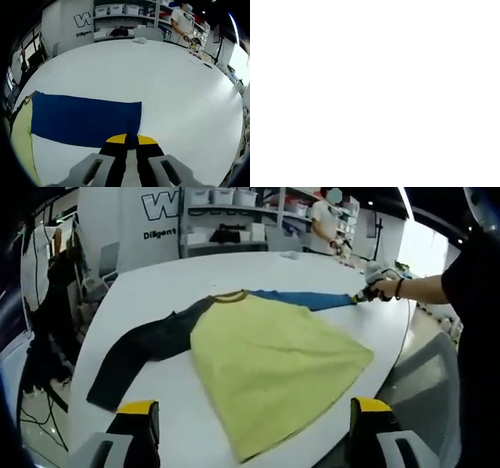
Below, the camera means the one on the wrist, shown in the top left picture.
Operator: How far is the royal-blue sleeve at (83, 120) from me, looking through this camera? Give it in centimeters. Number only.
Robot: 13.1
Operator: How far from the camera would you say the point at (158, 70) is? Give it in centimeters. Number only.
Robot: 26.4
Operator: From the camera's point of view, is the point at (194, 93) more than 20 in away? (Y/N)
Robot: N
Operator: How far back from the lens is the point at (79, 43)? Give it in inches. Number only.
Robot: 64.8
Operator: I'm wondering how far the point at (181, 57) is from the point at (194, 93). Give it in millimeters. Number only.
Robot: 399
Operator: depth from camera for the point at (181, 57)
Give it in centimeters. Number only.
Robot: 43.9
